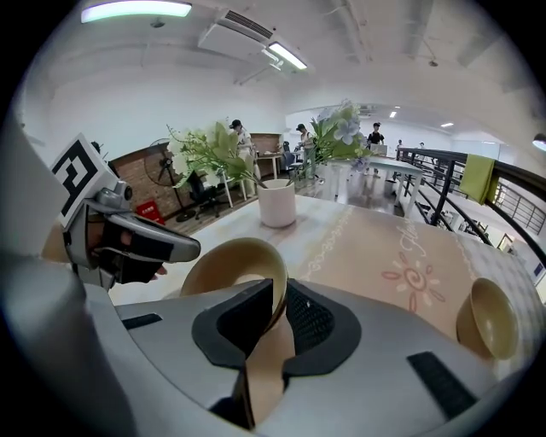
* **camera depth of the surface at (254, 131) (metres):** 2.8
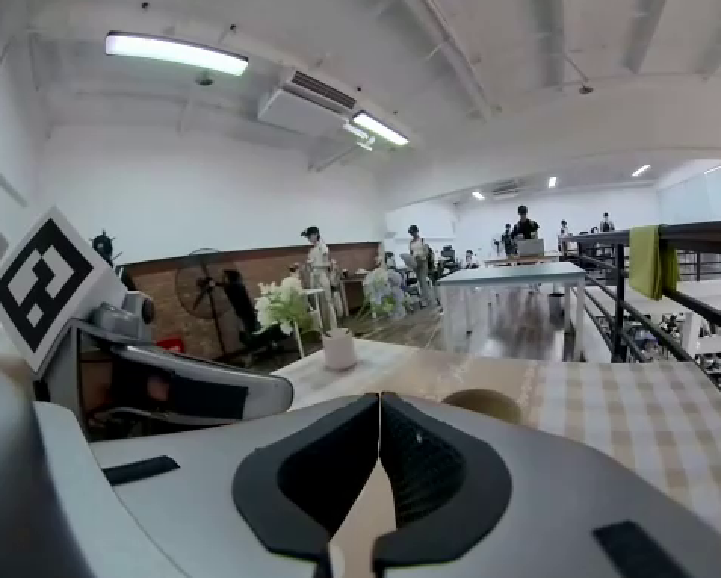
* **camera depth of the surface at (448, 141) (metres):** 3.2
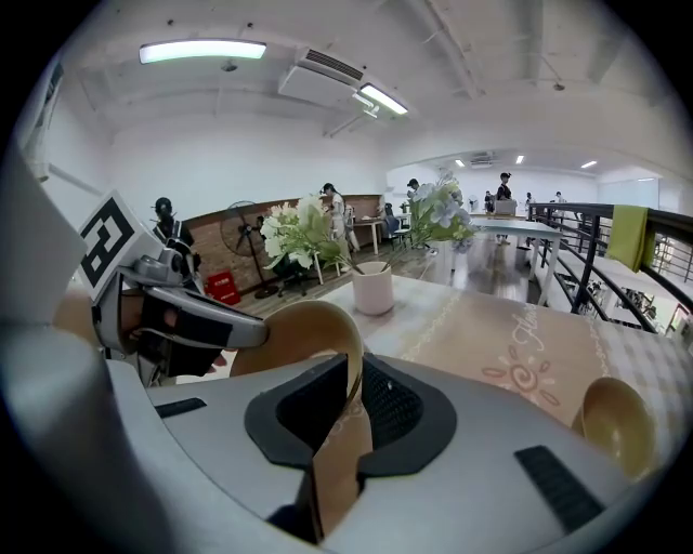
* **camera depth of the surface at (377, 152) (metres):** 3.4
